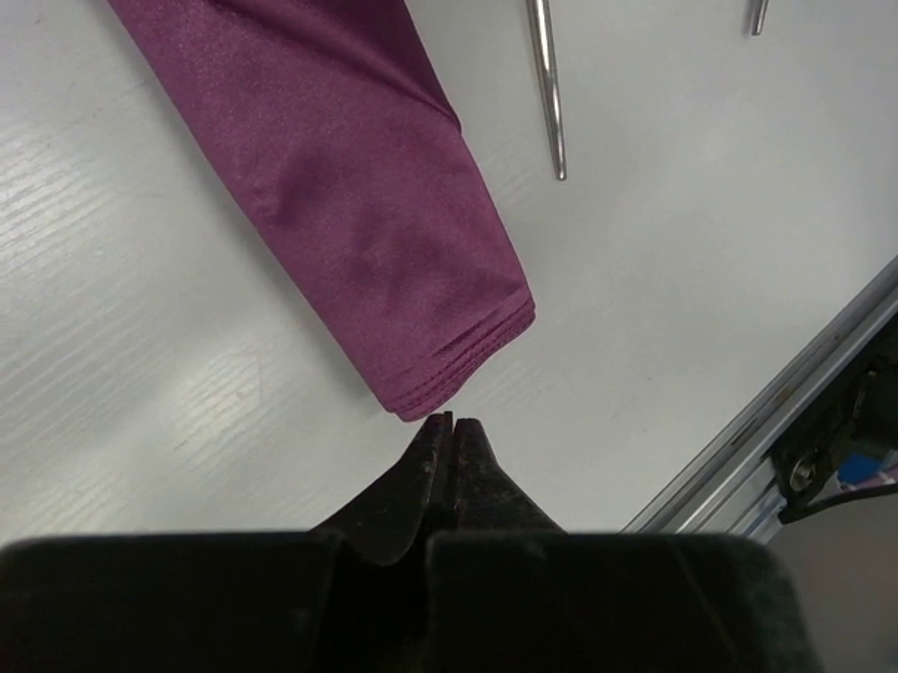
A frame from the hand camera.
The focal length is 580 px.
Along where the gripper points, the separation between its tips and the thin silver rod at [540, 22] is 175 mm.
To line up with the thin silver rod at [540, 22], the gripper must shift right.
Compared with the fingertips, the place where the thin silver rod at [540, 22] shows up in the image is higher.
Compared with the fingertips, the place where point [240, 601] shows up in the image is lower.
